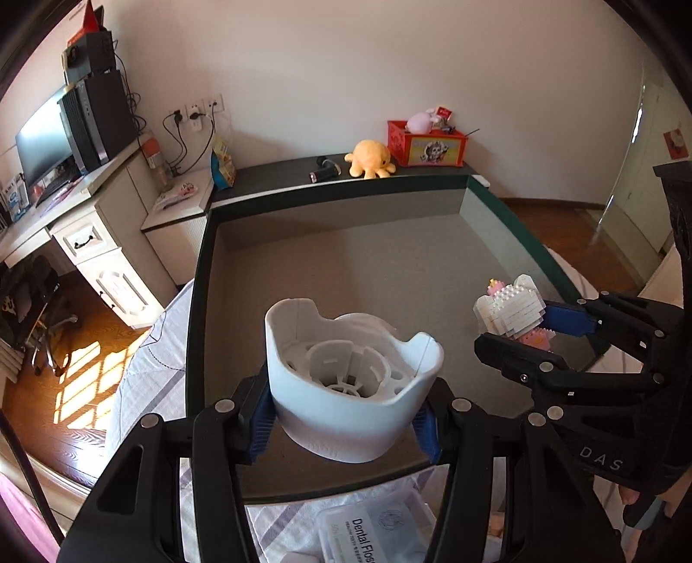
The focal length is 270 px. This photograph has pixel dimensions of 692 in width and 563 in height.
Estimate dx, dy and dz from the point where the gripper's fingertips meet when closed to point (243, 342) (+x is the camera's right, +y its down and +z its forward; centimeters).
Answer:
(-7.4, 0.9, 6.2)

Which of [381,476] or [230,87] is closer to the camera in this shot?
[381,476]

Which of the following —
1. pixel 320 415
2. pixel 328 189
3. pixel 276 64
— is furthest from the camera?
pixel 276 64

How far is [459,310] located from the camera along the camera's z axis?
20.8 cm

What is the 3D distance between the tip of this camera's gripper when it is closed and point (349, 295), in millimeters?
96

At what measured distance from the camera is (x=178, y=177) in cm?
100.4

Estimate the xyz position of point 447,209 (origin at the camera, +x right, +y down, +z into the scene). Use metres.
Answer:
(0.126, -0.089, 0.288)

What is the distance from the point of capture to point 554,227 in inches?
58.06

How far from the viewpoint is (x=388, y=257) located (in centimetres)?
25.0

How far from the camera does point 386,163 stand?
957mm

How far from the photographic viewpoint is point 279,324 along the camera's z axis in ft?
0.280

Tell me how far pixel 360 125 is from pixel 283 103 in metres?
0.367

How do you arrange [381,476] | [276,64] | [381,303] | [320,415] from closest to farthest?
1. [320,415]
2. [381,476]
3. [381,303]
4. [276,64]

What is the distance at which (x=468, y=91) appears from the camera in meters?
0.972

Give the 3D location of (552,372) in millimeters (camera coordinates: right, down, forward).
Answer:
(91, 37, 83)

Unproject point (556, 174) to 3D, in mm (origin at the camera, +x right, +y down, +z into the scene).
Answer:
(1671, -858, 1416)

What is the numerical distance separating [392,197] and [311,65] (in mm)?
1008

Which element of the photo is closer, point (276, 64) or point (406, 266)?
point (406, 266)

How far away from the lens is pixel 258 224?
24.5cm

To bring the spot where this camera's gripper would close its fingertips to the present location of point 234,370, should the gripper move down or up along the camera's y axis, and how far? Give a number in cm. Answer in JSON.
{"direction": "down", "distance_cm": 2.6}

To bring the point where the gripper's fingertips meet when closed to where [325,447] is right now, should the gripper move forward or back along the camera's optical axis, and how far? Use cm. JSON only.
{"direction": "back", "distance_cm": 4.9}

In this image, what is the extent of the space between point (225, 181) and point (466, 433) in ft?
3.709

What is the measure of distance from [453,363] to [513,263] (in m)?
0.126

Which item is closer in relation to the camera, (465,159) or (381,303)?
(381,303)

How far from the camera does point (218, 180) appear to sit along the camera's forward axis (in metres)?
0.947

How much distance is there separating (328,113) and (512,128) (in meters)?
1.099

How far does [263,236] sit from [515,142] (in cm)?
172.6
